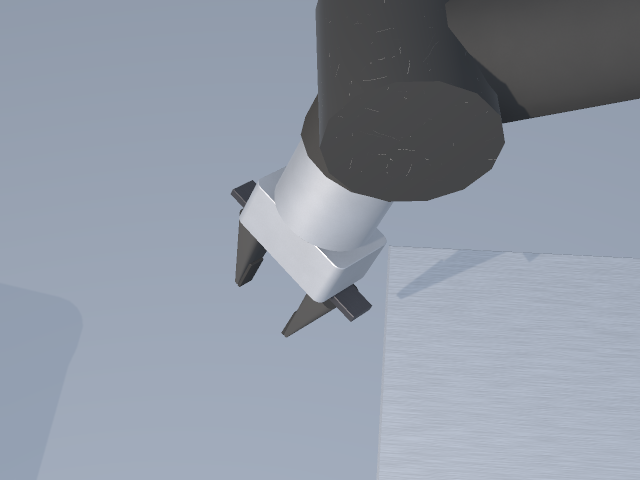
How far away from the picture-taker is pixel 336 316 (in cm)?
188.9

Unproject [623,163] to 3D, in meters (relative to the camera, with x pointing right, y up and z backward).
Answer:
(0.521, 0.131, -2.065)

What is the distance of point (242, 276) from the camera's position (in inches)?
35.40

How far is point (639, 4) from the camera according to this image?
2.174 feet

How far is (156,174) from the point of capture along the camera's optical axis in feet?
6.79

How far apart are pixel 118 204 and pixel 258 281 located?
0.29 m

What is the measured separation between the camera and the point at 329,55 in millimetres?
708

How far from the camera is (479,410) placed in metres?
0.99

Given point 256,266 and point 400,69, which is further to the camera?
point 256,266

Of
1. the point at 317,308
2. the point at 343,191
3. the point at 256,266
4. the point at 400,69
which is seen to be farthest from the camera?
the point at 256,266

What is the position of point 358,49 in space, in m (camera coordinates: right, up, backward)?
(0.022, 0.109, -0.686)

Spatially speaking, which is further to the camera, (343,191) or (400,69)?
(343,191)

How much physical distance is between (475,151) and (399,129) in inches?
1.97

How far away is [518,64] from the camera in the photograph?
2.233 feet

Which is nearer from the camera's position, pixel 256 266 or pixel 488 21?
pixel 488 21

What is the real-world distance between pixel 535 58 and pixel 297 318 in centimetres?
28.4

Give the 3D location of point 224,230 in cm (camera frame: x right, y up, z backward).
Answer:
(-15.8, 1.6, -199.4)

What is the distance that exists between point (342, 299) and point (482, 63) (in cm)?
22.2

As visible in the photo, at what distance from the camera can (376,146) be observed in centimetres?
70.1

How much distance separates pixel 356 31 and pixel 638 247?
1.36 meters

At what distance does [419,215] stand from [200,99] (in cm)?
46.8

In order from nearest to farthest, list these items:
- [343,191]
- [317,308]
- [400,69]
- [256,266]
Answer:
[400,69]
[343,191]
[317,308]
[256,266]

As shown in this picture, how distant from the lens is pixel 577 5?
0.67 metres
